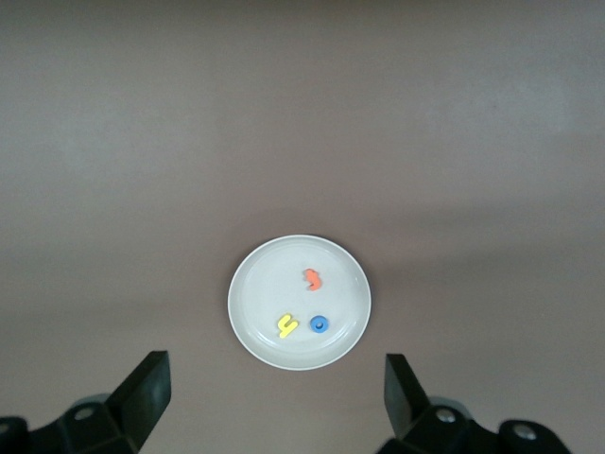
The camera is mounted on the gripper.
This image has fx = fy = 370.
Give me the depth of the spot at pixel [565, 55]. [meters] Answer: 0.482
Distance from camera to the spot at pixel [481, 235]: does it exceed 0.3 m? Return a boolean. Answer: true
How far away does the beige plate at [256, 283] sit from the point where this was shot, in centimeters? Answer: 51.9
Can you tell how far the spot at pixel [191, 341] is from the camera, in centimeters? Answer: 53.8
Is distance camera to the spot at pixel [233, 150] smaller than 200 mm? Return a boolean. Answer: false
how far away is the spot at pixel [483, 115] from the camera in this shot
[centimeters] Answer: 49.2
